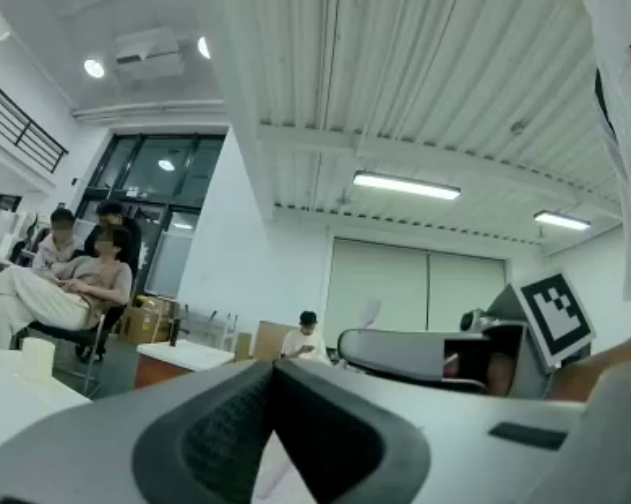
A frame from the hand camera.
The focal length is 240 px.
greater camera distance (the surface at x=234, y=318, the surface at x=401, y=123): the surface at x=234, y=318
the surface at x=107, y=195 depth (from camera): 4.18 m
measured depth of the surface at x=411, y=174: 2.83 m
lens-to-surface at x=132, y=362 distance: 1.98 m
